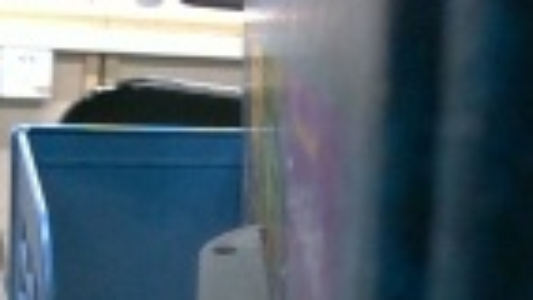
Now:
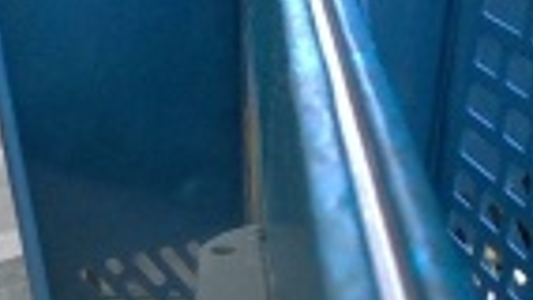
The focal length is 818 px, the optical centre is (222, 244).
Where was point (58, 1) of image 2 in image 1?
[89, 219]
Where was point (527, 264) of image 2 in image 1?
out of view
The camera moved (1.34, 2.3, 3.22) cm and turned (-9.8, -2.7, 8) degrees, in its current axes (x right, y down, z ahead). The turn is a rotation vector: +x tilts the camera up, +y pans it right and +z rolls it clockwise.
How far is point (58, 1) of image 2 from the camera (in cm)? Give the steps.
In image 1: (89, 219)
Lens distortion: small
With the camera's turn undone = (89, 219) rotated by (9.8, 2.7, -8) degrees = (114, 94)
Parallax in y = 94 − 1 = 93 px
Pixels from centre = 94 − 244 = -150 px
Depth = (focal length × move down − pixels from centre × move ahead) / parallax = (818 × 2.3 − (-150) × 3.22) / 93 = (1881.4 − (-483)) / 93 = 2364.4 / 93 = 25.4 cm
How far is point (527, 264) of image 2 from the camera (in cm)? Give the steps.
In image 1: out of view, so can't triangulate
Estimated depth ≈ 28.7 cm
